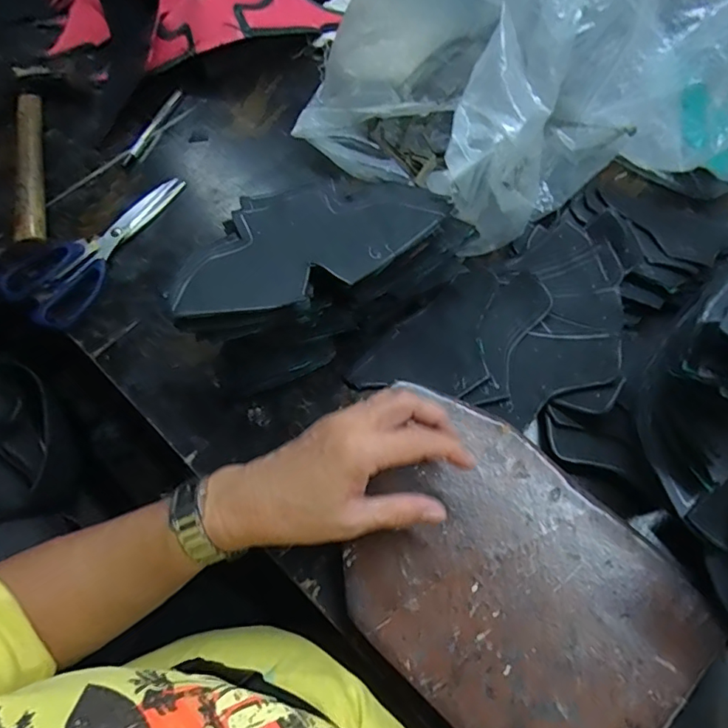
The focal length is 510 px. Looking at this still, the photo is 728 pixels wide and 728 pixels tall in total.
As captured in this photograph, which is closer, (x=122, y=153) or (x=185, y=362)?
(x=185, y=362)

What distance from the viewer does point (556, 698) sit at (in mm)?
309

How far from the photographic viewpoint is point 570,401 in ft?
1.253

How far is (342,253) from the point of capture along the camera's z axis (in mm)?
347

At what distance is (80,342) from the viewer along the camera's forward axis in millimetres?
462

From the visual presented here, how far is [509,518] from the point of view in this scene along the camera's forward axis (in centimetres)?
35.5

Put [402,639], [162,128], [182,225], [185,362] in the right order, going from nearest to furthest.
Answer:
[402,639] → [185,362] → [182,225] → [162,128]

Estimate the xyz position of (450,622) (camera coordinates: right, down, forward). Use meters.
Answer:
(0.057, 0.169, 0.330)

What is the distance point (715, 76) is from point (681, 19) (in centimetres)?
5.1

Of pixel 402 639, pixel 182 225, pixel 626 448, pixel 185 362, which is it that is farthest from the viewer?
pixel 182 225

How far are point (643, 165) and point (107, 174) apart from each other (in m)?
0.517

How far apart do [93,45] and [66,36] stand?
3.5cm

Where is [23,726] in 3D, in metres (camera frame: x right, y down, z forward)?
(-0.136, 0.145, 0.203)

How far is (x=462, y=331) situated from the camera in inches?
16.25

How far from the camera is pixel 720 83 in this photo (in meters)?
0.360

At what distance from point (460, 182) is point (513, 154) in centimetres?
4.2

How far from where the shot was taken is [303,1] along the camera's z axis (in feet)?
1.974

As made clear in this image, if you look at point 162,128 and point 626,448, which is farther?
point 162,128

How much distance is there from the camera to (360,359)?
427 mm

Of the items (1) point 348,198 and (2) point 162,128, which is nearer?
(1) point 348,198

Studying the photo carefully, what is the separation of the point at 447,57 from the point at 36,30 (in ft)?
1.855

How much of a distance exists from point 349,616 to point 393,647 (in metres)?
0.034

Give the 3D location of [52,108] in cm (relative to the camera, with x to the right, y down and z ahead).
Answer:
(-34.5, -28.4, 57.4)
